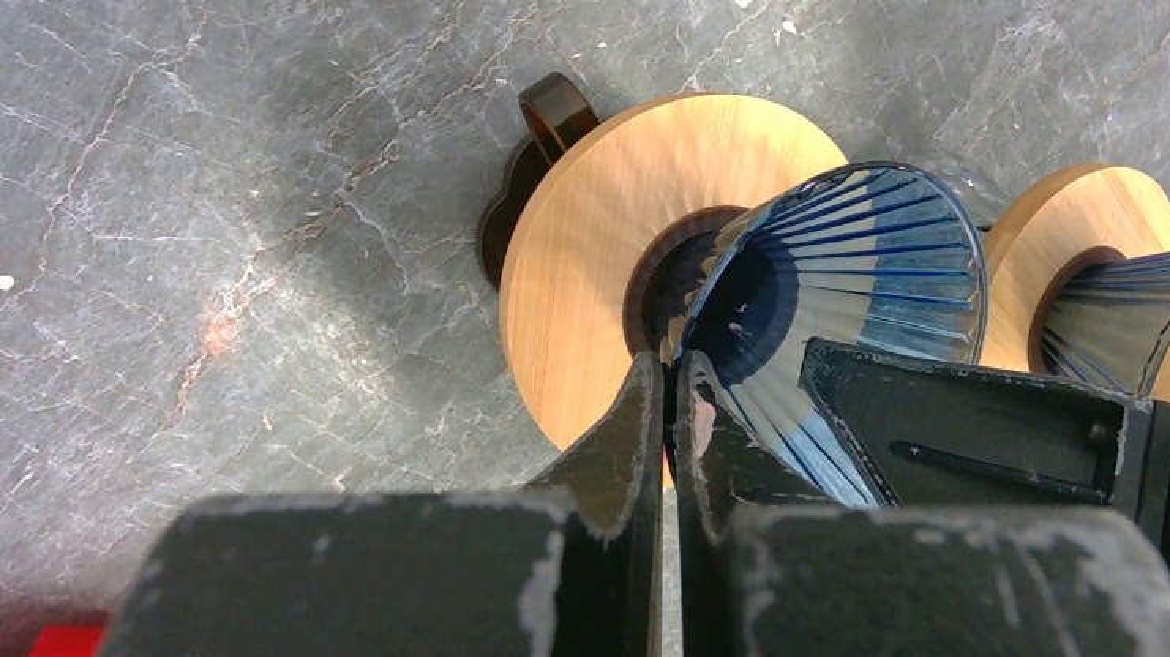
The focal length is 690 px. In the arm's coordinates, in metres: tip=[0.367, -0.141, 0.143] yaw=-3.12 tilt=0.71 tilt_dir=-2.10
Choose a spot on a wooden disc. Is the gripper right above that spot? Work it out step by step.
Wooden disc: at (700, 152)
Where the gripper would land: (610, 309)
Offset right in the image: about 0.027 m
Offset up in the image: about 0.040 m
Image right, in the arm's axes = (cos(yaw), sin(yaw)) = (cos(-3.12), sin(-3.12)) = (-1.000, -0.022)
Image up, in the arm's axes = (-sin(yaw), cos(yaw)) = (0.022, -1.000)
Move = offset right * image right + offset up * image up = 0.027 * (-1.000, -0.022) + 0.040 * (0.022, -1.000) = (-0.026, -0.041) m
Goal = tip + move = (0.367, -0.141) + (-0.026, -0.041) = (0.341, -0.182) m
Length of the move = sqrt((-0.026)^2 + (-0.041)^2) = 0.049 m
Lined up (within 0.02 m)? 0.049 >= 0.02, so no
